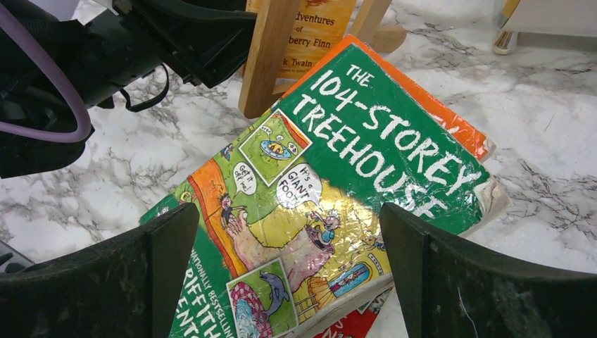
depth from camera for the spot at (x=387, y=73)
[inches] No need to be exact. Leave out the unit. 7
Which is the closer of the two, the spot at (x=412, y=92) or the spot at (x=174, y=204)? spot at (x=412, y=92)
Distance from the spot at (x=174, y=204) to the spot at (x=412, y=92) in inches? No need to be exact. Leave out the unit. 7
